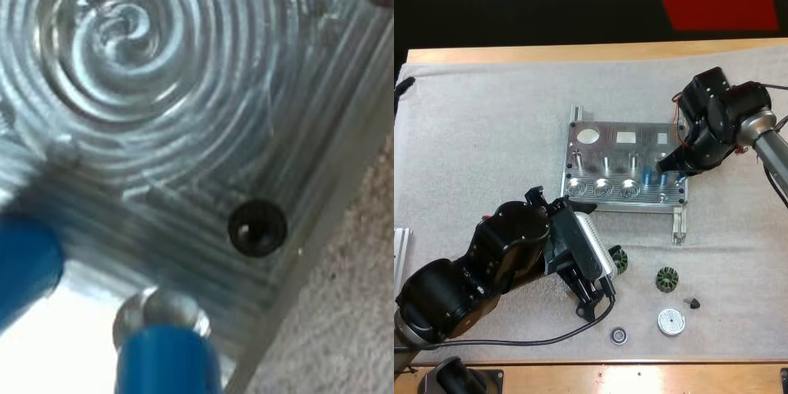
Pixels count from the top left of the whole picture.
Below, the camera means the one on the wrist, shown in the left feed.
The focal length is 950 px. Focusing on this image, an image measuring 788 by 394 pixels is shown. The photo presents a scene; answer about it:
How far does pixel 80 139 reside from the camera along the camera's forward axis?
0.566 ft

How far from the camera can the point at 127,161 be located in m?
0.173

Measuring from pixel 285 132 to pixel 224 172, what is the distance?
1.3 centimetres

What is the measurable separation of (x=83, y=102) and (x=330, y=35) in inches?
1.75

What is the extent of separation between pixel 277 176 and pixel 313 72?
0.74 inches

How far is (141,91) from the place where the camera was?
17.1 cm

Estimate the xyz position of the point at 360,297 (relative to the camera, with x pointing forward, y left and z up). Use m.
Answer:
(0.231, -0.039, -0.024)

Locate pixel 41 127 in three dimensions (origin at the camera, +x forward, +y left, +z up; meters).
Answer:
(0.173, 0.028, 0.013)

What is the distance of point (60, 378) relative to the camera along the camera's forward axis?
0.584 feet

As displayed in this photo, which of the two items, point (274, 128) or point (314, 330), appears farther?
point (314, 330)

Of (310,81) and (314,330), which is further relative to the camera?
(314,330)

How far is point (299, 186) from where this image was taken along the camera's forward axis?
0.564ft

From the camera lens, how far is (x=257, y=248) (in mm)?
173

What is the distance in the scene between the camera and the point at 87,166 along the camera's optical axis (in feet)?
0.568

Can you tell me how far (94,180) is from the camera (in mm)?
173

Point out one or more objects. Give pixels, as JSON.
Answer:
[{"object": "corner socket", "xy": [161, 314]}]

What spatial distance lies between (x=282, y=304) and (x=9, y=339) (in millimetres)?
52
